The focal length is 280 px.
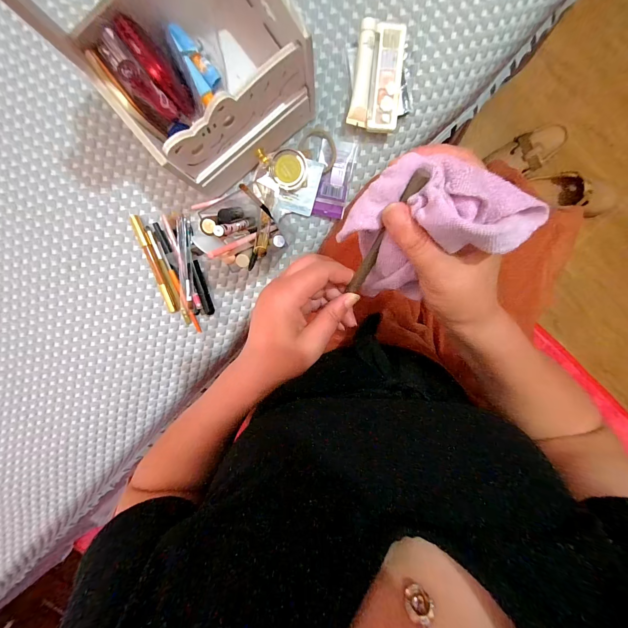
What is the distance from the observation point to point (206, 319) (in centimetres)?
43.5

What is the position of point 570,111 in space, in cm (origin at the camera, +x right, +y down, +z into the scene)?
(72.1, -56.9, 80.0)

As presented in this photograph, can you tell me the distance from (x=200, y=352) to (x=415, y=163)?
39.4 cm

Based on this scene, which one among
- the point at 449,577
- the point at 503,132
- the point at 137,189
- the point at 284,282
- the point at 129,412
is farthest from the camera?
the point at 503,132

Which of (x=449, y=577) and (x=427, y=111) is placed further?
(x=427, y=111)

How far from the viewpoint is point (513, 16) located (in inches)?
14.01

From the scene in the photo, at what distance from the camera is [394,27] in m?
0.335

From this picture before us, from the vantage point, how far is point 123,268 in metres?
0.411

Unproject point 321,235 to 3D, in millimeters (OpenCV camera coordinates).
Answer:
(10, -114, 412)

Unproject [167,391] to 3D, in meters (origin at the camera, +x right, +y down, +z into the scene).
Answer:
(-0.237, 0.125, 0.461)

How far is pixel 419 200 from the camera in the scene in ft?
0.570

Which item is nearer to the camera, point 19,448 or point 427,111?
point 427,111

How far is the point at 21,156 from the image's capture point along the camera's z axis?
39.1 cm

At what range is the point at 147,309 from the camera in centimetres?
42.4

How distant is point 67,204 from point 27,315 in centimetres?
18.1

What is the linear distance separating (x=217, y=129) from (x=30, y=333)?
42.8 centimetres

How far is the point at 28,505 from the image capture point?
50.4cm

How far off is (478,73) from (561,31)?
2.277 feet

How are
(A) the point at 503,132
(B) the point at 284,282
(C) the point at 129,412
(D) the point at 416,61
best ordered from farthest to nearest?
(A) the point at 503,132 → (C) the point at 129,412 → (D) the point at 416,61 → (B) the point at 284,282

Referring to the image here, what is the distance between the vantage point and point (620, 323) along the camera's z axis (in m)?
0.934

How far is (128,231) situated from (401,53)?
0.423 metres

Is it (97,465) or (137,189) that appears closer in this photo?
(137,189)

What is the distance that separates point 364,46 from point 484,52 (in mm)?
162
